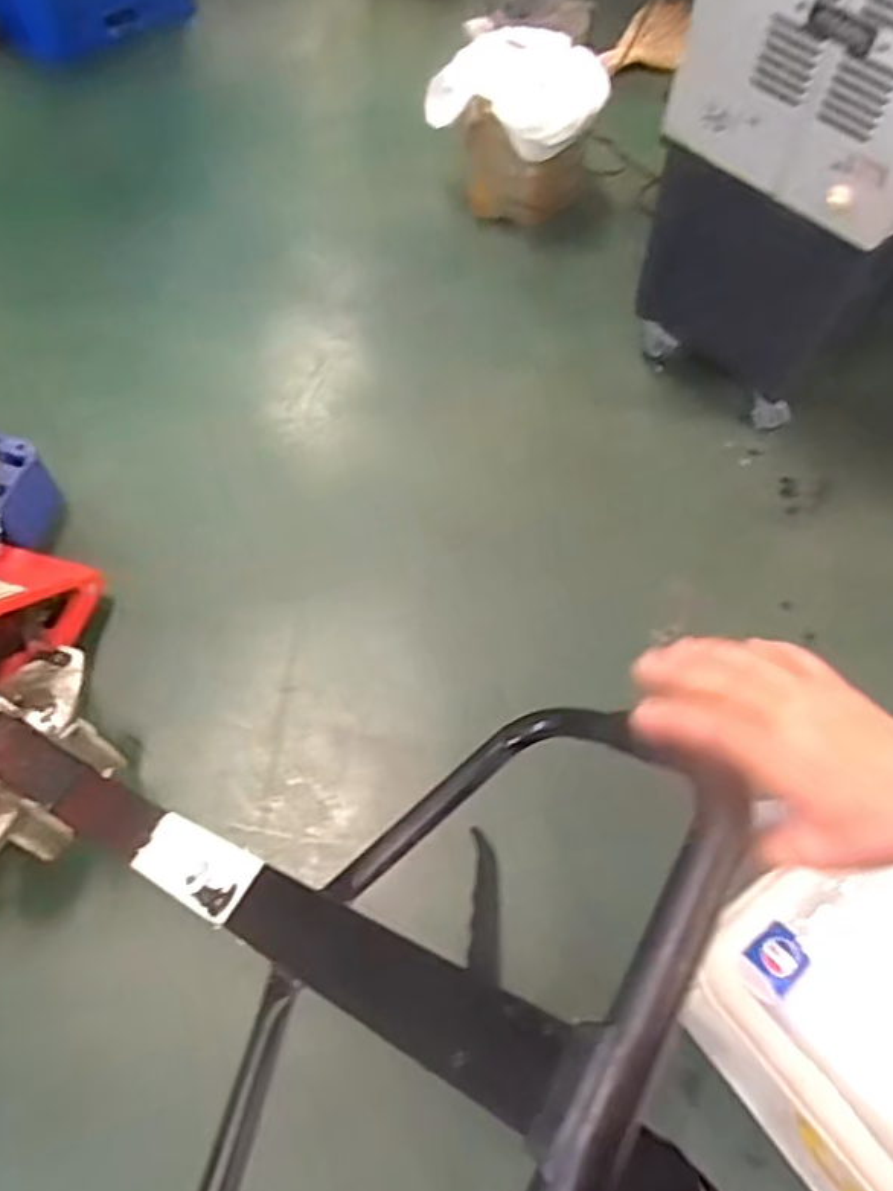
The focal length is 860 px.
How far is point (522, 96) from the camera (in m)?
1.59
